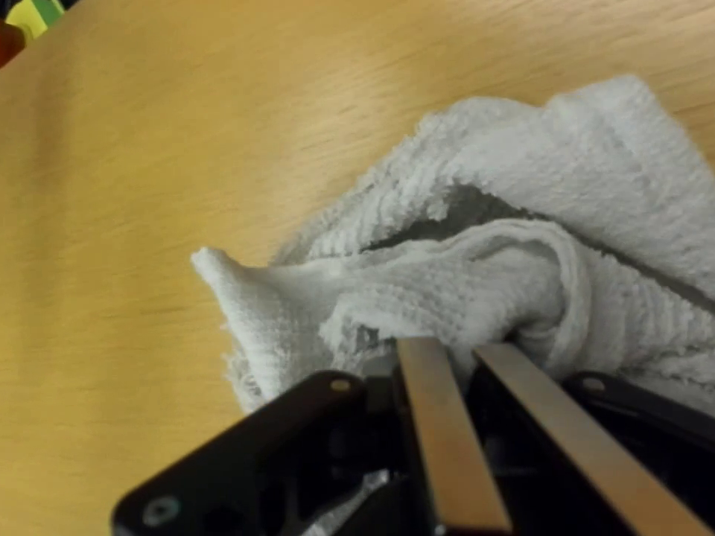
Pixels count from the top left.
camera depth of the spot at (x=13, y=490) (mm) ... 435
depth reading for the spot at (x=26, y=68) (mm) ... 369
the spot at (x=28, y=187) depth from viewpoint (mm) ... 382
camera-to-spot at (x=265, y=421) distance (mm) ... 103
